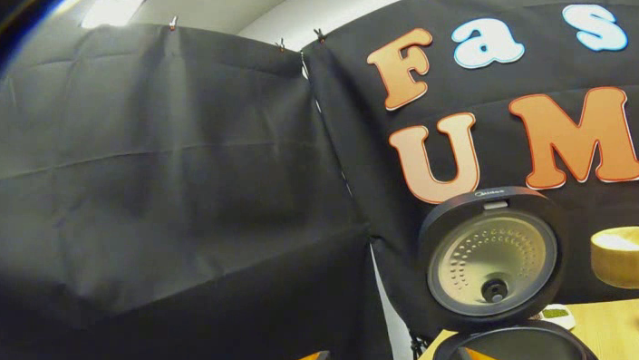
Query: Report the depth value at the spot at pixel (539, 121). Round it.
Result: 24in
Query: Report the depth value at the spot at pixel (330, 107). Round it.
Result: 45in
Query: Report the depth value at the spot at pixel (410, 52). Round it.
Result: 35in
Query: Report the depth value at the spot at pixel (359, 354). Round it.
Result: 36in
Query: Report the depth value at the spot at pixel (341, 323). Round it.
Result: 35in
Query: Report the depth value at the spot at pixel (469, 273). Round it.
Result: 14in
